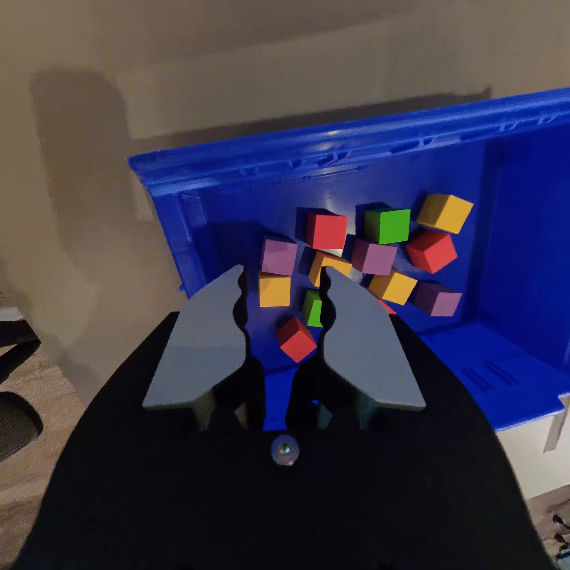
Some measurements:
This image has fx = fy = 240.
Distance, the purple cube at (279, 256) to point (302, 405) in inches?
Roughly 7.0 inches.
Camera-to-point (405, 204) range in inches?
Around 8.3 inches.
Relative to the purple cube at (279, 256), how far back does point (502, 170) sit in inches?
Just about 1.1 inches.
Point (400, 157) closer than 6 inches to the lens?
no
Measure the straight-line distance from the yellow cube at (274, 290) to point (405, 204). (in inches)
roughly 5.5 inches
